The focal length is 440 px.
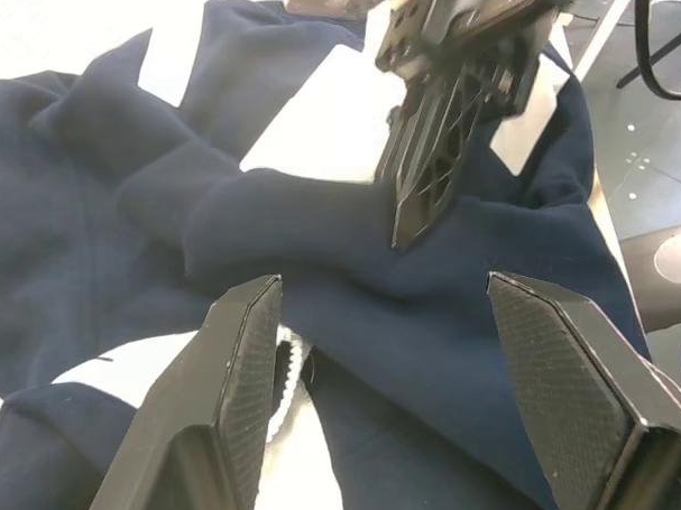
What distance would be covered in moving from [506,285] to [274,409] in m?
0.103

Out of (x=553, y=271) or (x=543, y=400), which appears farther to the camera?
(x=553, y=271)

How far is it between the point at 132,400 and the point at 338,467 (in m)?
0.078

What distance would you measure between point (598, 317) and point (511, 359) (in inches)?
0.98

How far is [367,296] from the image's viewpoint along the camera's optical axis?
7.15 inches

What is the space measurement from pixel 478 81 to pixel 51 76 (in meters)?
0.246

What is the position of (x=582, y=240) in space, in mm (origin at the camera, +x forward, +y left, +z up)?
(190, -104, 6)

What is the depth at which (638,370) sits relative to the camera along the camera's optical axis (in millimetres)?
64

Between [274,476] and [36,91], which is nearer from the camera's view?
[274,476]

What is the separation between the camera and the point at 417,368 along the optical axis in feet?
0.540

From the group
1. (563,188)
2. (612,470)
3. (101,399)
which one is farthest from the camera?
(563,188)

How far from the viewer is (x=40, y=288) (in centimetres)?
20.3

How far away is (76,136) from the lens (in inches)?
9.29

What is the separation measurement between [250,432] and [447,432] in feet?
0.357

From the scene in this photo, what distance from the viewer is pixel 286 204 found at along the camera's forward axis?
0.604ft

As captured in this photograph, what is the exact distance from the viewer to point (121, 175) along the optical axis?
233 mm

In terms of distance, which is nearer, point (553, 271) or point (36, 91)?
point (553, 271)

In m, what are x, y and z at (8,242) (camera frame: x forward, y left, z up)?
(0.210, 0.161, 0.006)

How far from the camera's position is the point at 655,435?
56mm

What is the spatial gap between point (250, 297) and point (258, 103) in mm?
207

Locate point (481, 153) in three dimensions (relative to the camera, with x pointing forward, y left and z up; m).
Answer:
(0.227, -0.072, 0.052)

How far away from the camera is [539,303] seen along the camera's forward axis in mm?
82

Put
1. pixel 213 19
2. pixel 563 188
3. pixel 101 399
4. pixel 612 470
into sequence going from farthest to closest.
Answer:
pixel 213 19 → pixel 563 188 → pixel 101 399 → pixel 612 470
